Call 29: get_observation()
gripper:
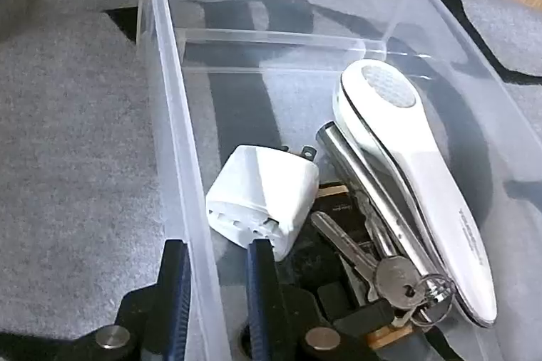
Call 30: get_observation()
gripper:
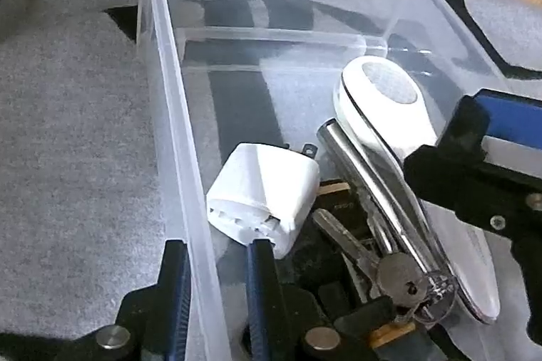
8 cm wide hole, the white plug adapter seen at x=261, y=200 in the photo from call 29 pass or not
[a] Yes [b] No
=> [a] Yes
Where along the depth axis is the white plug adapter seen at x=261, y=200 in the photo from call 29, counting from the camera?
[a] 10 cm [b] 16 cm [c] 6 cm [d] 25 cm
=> [b] 16 cm
